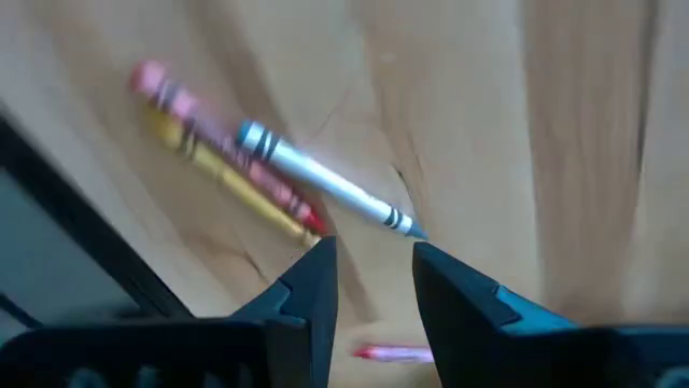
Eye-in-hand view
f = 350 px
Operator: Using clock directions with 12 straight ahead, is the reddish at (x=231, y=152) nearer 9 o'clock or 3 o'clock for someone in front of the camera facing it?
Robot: 3 o'clock
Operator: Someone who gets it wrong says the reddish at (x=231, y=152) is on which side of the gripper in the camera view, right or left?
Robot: right
